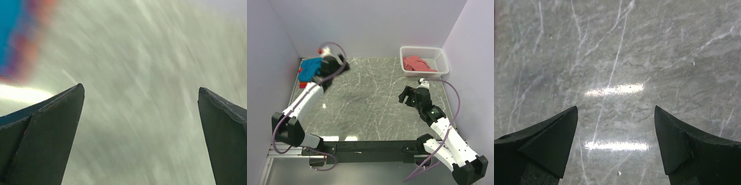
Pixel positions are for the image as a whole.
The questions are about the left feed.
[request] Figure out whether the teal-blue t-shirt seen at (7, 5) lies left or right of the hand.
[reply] Left.
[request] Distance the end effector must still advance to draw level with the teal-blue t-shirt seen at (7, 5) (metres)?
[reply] Approximately 0.212 metres.
